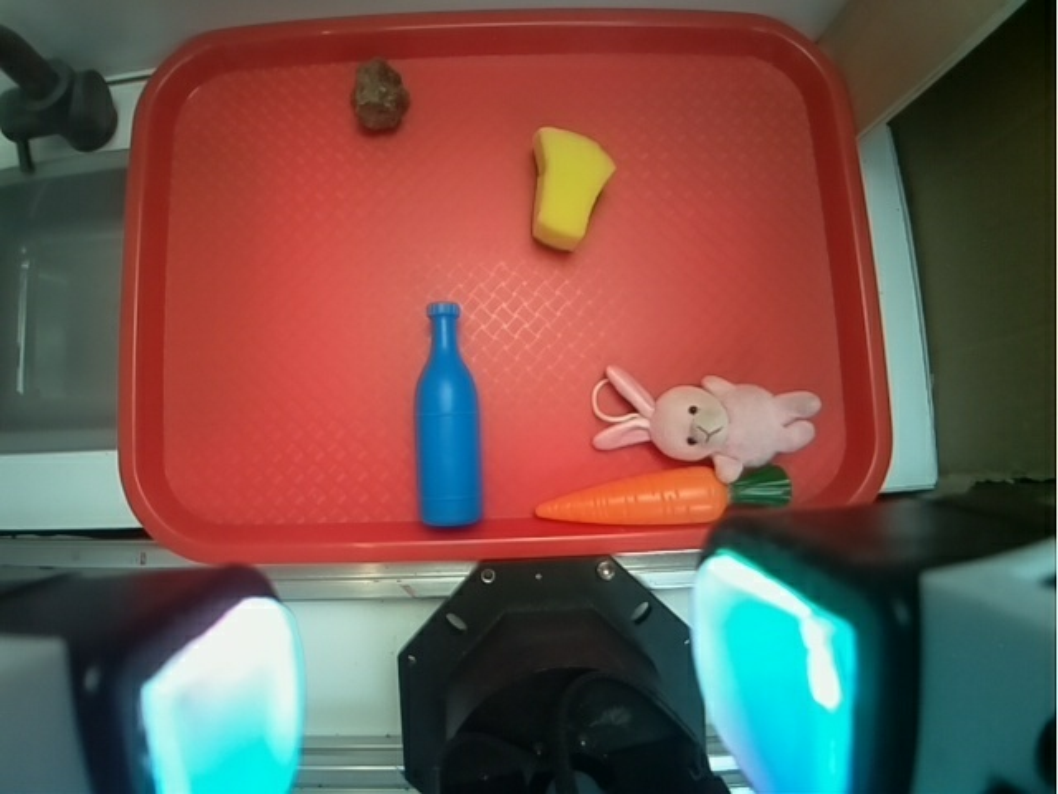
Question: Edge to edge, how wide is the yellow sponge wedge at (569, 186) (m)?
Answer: 0.036 m

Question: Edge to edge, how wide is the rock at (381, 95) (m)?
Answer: 0.031 m

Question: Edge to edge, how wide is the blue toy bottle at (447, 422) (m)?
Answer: 0.031 m

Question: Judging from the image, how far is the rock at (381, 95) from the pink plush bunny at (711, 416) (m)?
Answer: 0.250 m

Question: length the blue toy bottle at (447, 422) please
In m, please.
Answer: 0.115 m

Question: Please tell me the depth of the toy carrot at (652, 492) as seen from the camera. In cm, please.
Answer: 28.1 cm

